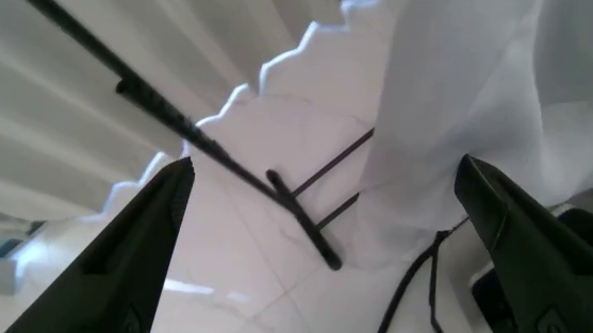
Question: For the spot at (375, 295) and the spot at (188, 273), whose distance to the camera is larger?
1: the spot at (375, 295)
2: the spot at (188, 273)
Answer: 2

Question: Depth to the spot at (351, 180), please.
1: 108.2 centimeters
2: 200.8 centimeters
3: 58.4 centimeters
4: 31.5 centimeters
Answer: 1

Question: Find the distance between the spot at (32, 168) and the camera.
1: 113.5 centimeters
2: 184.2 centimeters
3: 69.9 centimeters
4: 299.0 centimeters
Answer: 1

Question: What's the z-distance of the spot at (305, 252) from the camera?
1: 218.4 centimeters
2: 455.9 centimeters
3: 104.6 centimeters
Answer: 3

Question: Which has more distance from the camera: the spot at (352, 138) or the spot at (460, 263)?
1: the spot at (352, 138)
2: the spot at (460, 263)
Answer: 1

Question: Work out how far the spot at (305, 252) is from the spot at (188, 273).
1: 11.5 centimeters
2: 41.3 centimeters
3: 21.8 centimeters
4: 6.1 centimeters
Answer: 2

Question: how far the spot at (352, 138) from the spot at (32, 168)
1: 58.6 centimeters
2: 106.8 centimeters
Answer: 2

